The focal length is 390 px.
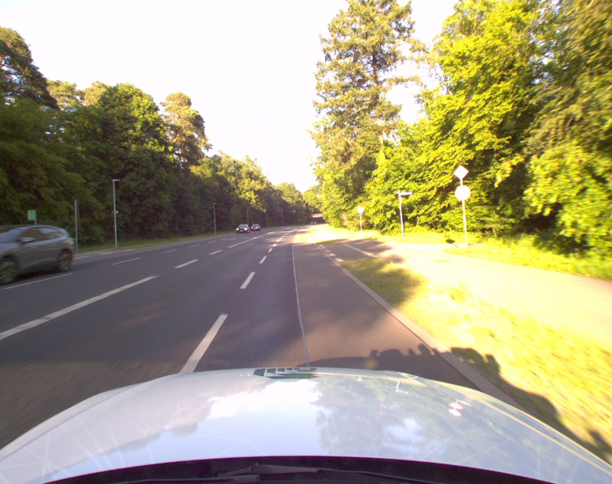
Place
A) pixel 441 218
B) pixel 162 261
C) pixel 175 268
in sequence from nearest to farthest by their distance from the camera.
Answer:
pixel 175 268, pixel 162 261, pixel 441 218

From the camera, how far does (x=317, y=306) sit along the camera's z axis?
283 inches

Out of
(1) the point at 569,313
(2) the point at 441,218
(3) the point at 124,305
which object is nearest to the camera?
(1) the point at 569,313

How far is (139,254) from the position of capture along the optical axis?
2032 cm

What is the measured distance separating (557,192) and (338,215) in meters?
55.0

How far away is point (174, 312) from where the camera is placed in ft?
21.7

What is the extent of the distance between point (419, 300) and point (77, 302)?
6.68 m

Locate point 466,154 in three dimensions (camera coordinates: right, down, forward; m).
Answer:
(10.50, -5.75, 26.18)

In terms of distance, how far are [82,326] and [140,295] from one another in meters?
2.54

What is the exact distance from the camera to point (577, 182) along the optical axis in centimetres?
1312

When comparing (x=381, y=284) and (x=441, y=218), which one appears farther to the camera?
(x=441, y=218)

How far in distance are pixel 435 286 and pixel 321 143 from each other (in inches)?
1295

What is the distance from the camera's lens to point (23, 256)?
10.6 metres

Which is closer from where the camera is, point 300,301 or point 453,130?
point 300,301

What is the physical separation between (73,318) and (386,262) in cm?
1033

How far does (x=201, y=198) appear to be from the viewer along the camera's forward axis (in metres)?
65.9

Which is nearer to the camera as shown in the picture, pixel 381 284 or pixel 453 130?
pixel 381 284

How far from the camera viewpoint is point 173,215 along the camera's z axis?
51.9 metres

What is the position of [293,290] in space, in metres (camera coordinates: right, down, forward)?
(-0.31, 1.07, 8.77)

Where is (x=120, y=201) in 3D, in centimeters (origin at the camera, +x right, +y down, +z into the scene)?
(-1791, -383, 3572)

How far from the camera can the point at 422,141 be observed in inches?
1269

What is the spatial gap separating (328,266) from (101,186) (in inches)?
1131

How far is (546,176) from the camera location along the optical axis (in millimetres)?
12537
